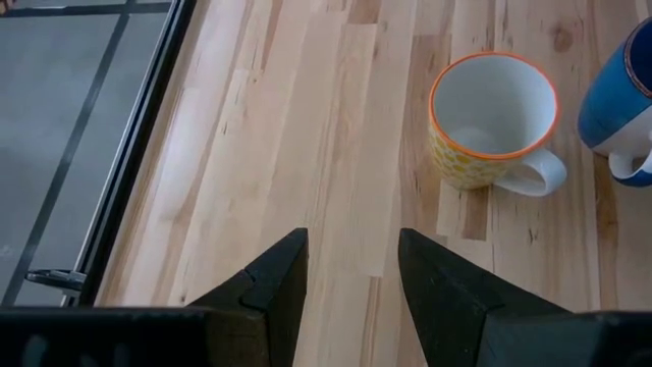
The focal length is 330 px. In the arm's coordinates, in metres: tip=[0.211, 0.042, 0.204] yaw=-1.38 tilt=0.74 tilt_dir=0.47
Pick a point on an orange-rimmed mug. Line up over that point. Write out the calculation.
Orange-rimmed mug: pixel (493, 120)
Where the gripper would land: (397, 287)
Offset right in the image: about 0.099 m
Offset up in the image: about 0.141 m
Image right, in the arm's axes = (cos(yaw), sin(yaw)) = (cos(-1.38), sin(-1.38)) = (0.190, -0.982)
Image up, in the arm's axes = (-sin(yaw), cos(yaw)) = (0.982, 0.190)
Move = offset right * image right + offset up * image up = 0.099 * (0.190, -0.982) + 0.141 * (0.982, 0.190) = (0.157, -0.070) m
New position = tip + move = (0.211, 0.042) + (0.157, -0.070) = (0.368, -0.028) m
Distance to move = sqrt(0.157^2 + (-0.070)^2) = 0.172 m
Already lined up (within 0.02 m)? 0.172 >= 0.02, so no
